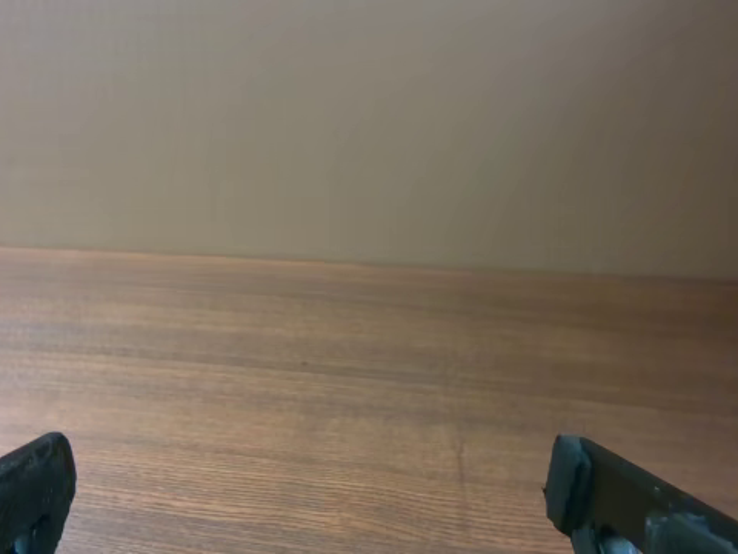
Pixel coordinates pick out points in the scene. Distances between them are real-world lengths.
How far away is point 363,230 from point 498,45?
0.803 ft

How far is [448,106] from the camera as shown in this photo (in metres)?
0.550

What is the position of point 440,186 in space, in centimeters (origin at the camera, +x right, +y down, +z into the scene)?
(8.1, -10.4, 58.9)

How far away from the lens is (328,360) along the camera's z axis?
1.456ft

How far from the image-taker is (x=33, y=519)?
0.076 m

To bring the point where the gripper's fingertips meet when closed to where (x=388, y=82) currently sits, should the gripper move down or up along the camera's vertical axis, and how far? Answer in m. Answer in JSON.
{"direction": "up", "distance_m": 0.243}

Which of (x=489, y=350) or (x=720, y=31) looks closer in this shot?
(x=489, y=350)

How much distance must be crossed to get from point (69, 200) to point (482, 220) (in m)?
0.515

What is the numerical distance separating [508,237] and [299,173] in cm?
26.1

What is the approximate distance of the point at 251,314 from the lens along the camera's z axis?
1.663ft

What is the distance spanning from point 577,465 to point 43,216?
2.302 ft

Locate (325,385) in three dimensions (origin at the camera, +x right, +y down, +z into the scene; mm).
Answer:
(-37, 90, 412)

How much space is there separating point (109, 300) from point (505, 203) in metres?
0.457

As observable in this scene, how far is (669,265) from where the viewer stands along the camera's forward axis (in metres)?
0.631

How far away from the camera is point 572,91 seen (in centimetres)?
54.4

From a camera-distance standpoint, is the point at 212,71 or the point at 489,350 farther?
the point at 212,71

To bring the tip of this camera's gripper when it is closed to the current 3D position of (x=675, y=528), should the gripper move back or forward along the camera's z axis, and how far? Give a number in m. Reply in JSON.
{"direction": "back", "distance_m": 0.025}

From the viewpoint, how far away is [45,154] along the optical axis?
0.574 m

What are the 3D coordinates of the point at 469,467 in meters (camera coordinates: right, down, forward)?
(0.067, 0.128, 0.345)

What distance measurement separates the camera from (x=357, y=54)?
0.526 meters

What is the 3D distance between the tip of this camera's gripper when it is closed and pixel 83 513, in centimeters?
27.2

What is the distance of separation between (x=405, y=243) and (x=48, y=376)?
1.331 feet

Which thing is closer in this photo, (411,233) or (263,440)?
(263,440)

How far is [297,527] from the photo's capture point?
0.291m

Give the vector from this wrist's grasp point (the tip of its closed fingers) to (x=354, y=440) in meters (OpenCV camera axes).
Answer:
(-0.002, 0.083, 0.264)

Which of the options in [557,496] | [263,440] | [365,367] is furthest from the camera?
[365,367]

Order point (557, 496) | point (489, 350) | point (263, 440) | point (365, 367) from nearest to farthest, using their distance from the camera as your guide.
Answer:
point (557, 496)
point (263, 440)
point (365, 367)
point (489, 350)
